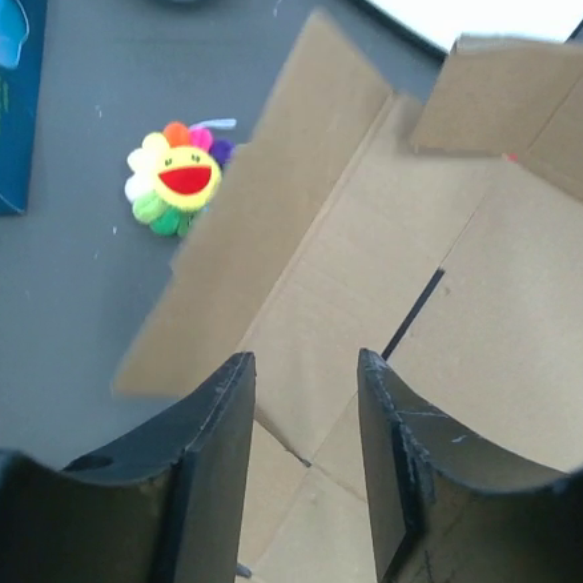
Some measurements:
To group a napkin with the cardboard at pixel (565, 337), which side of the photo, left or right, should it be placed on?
right

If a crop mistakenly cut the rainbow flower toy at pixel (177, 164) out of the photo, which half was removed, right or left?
left

